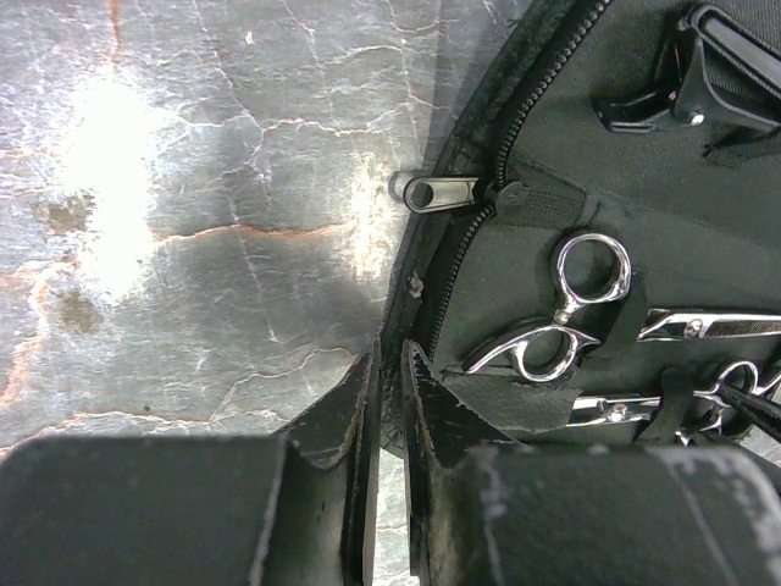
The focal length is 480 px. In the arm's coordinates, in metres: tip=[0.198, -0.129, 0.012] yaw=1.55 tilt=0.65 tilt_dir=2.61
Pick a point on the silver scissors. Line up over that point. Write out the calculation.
Silver scissors: at (665, 324)
Spot straight below the gripper: (389, 350)
Gap right in the picture ~ 0.110 m
Gap up in the picture ~ -0.005 m (measured in the arm's xy plane; from this camera angle, the point appears above the landing spot)
Picture right, in the arm's axes = (cos(yaw), sin(yaw)) = (cos(1.55), sin(1.55)) = (0.021, 1.000)
Picture up, in the arm's axes = (-sin(yaw), cos(yaw)) = (-1.000, 0.021)
Move = gap right * picture right + gap up * picture up = 0.110 * (0.021, 1.000) + (-0.005) * (-1.000, 0.021) = (0.007, 0.110) m
Target = tip + move = (0.198, -0.129) + (0.007, 0.110) = (0.205, -0.019) m
Length of the move = sqrt(0.007**2 + 0.110**2) = 0.110 m
Lined up before moving (within 0.02 m)? 0.110 >= 0.02, so no
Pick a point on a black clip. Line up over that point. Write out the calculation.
Black clip: at (685, 103)
Spot straight below the gripper: (389, 350)
Gap right in the picture ~ 0.088 m
Gap up in the picture ~ 0.073 m
Picture right, in the arm's axes = (cos(yaw), sin(yaw)) = (cos(1.55), sin(1.55)) = (0.021, 1.000)
Picture up, in the arm's axes = (-sin(yaw), cos(yaw)) = (-1.000, 0.021)
Move = gap right * picture right + gap up * picture up = 0.088 * (0.021, 1.000) + 0.073 * (-1.000, 0.021) = (-0.071, 0.090) m
Target = tip + move = (0.198, -0.129) + (-0.071, 0.090) = (0.127, -0.039) m
Length of the move = sqrt((-0.071)**2 + 0.090**2) = 0.115 m
Lined up before moving (within 0.02 m)? 0.115 >= 0.02, so no
